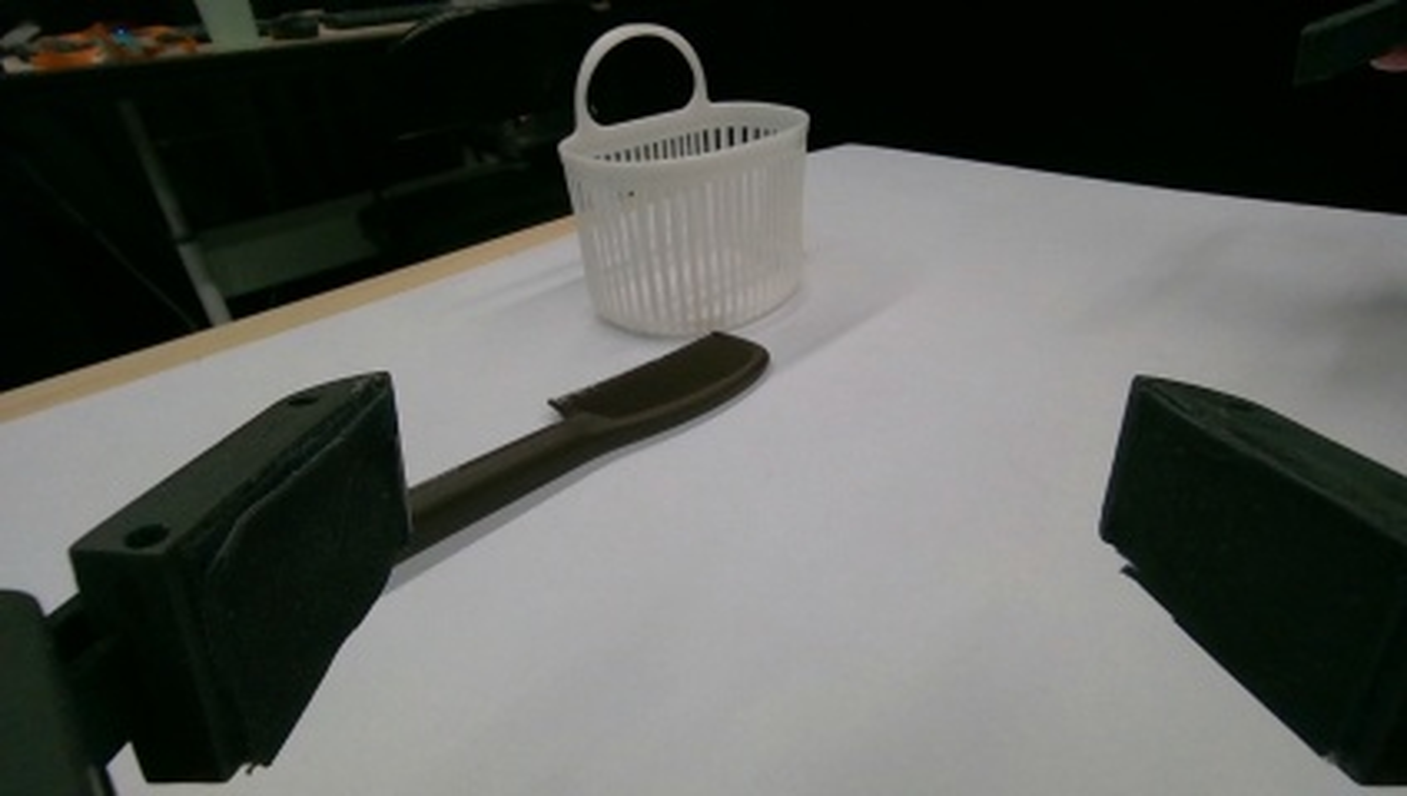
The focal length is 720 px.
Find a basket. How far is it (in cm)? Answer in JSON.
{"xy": [685, 174], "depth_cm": 32.4}
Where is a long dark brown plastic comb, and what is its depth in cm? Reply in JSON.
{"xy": [662, 393], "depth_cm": 31.9}
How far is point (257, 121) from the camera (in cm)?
160.0
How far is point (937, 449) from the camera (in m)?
0.29
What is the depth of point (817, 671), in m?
0.20
